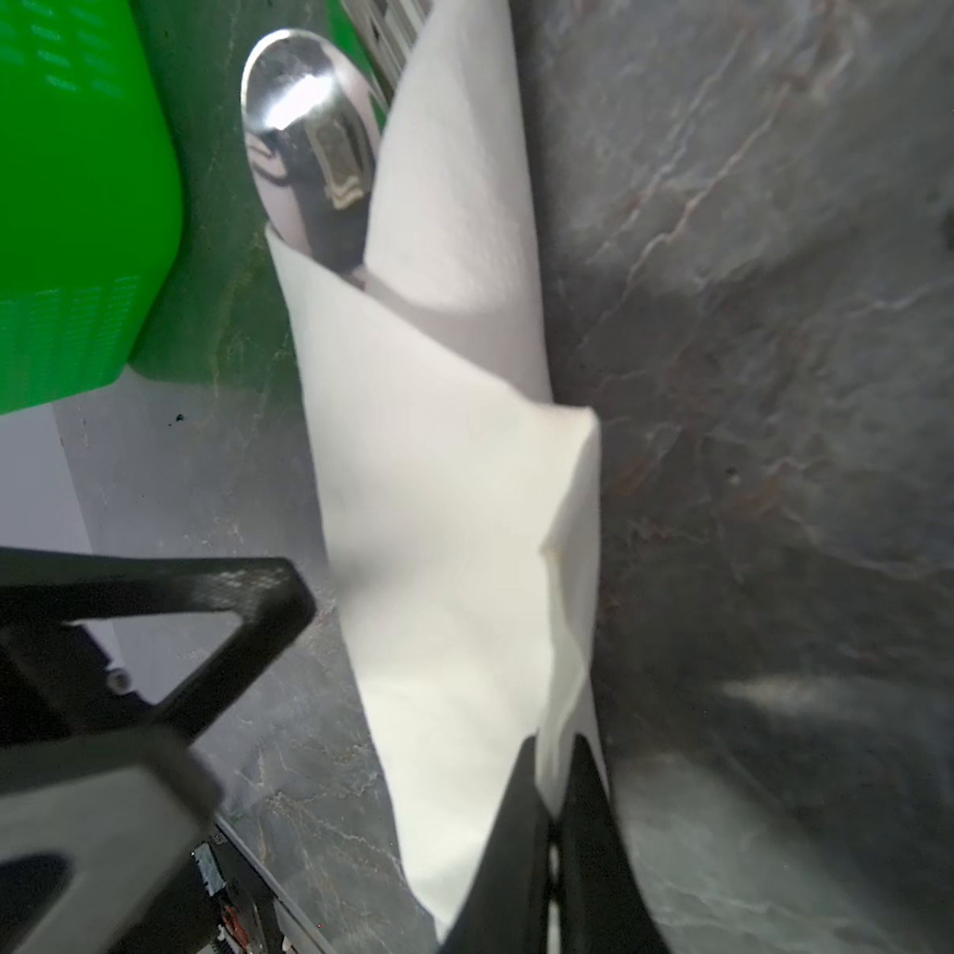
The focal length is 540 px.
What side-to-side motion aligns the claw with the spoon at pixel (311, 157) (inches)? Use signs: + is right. -1.9
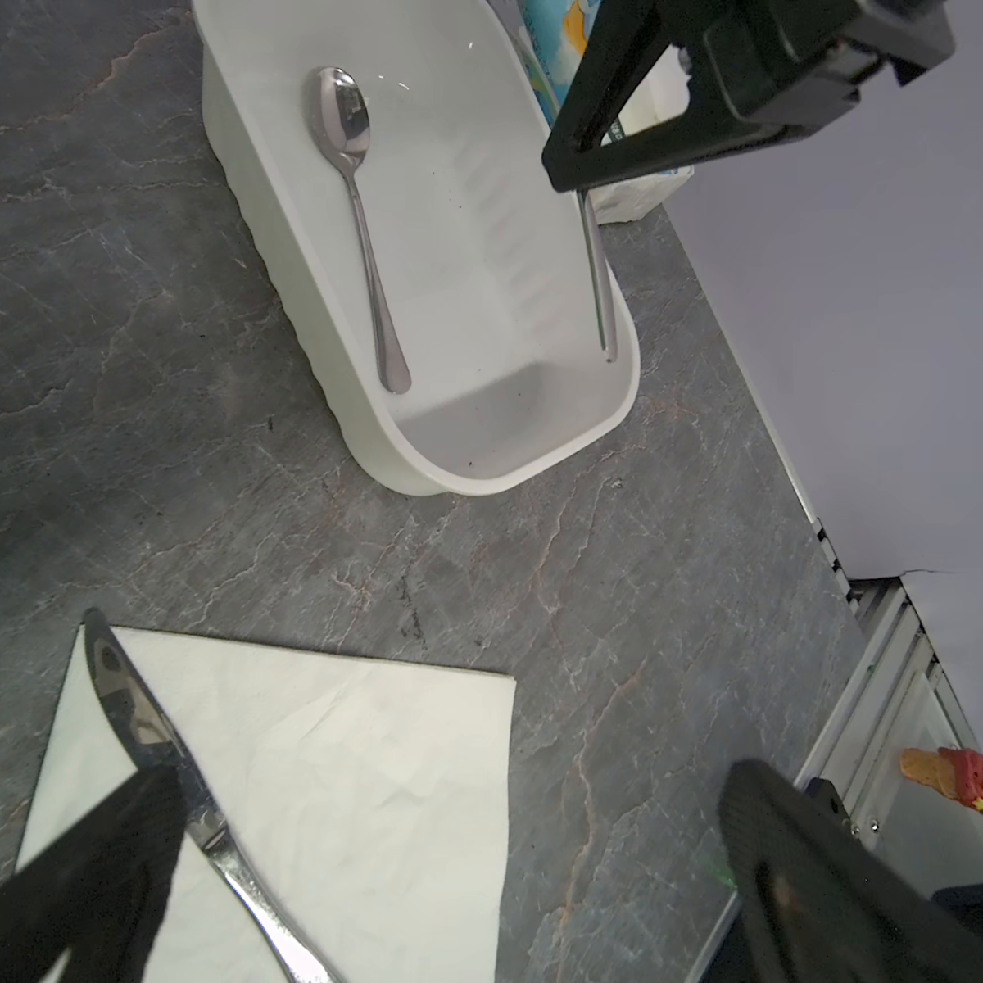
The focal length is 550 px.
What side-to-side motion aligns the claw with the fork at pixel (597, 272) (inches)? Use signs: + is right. +3.5
